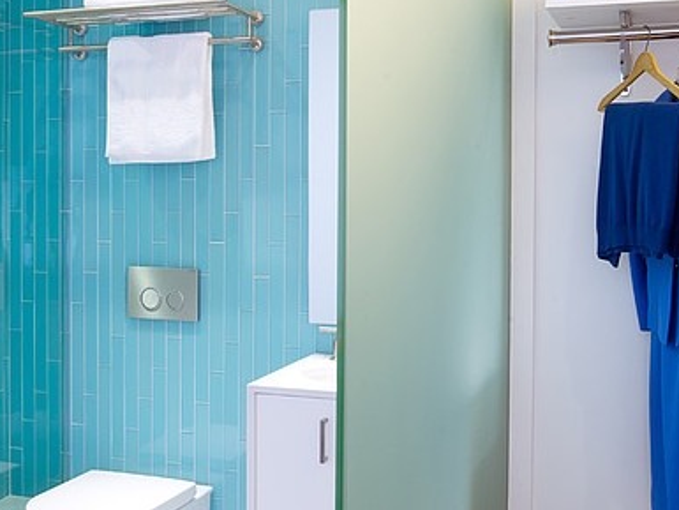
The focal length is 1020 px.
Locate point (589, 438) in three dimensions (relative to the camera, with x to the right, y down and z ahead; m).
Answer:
(0.65, 0.48, 2.77)

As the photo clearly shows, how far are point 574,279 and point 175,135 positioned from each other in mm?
1132

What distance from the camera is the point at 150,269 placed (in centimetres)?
240

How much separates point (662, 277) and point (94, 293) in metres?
1.31

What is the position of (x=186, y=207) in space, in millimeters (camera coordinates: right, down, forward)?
(-364, -113, 2403)

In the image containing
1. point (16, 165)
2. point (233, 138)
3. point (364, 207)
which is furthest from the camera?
point (233, 138)

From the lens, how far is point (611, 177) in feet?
7.97

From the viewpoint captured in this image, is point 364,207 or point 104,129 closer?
point 364,207

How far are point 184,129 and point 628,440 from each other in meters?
1.40

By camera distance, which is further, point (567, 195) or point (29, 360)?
point (567, 195)

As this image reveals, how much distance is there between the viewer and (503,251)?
2.68 meters

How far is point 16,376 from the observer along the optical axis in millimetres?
2081

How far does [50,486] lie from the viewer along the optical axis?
2369 mm

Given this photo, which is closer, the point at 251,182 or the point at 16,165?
the point at 16,165

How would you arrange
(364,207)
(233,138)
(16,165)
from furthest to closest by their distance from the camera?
(233,138) > (16,165) > (364,207)

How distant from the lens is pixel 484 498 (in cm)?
249

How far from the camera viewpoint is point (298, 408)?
227 centimetres

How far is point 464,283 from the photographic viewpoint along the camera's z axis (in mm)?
2231

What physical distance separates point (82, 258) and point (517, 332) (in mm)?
1179

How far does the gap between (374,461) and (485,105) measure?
1.10m

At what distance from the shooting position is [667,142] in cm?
235

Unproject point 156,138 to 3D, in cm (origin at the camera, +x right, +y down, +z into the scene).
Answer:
(-42, -27, 232)

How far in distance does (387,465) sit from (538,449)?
48.5 inches
